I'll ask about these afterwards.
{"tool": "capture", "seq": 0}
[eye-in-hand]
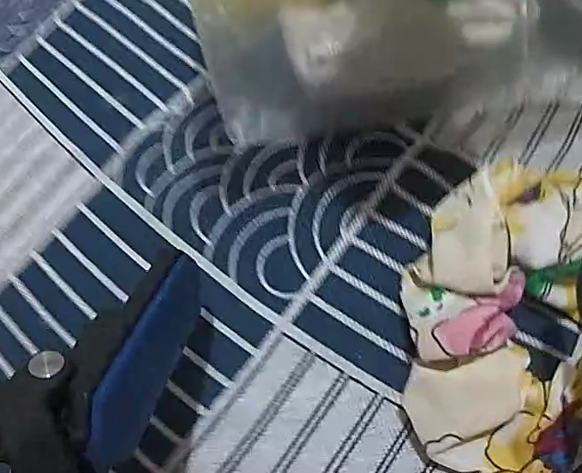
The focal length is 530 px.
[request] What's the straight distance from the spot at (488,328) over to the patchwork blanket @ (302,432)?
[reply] Approx. 52 millimeters.
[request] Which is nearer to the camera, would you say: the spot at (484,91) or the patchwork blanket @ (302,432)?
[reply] The patchwork blanket @ (302,432).
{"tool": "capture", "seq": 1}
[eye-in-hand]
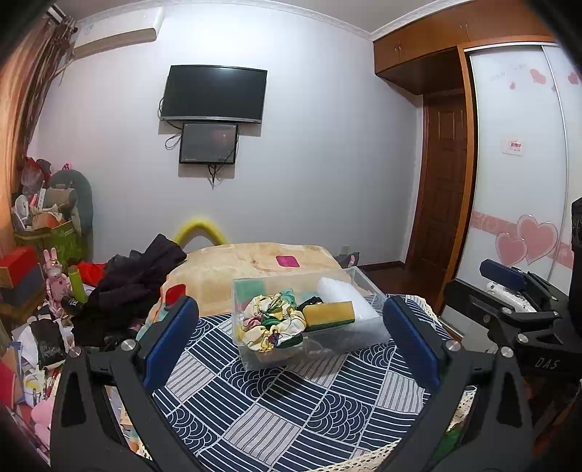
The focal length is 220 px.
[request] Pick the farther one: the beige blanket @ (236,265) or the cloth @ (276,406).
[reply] The beige blanket.
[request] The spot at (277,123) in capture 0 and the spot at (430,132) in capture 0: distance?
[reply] Approx. 49 millimeters.
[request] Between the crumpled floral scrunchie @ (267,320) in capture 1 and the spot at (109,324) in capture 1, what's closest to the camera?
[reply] The crumpled floral scrunchie @ (267,320) in capture 1.
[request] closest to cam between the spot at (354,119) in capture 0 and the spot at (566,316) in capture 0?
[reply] The spot at (566,316) in capture 0.
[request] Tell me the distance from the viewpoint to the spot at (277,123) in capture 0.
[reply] Approx. 156 millimeters.
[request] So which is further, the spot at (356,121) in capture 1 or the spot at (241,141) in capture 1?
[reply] The spot at (356,121) in capture 1.
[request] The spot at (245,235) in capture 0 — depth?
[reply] Approx. 152 millimeters.
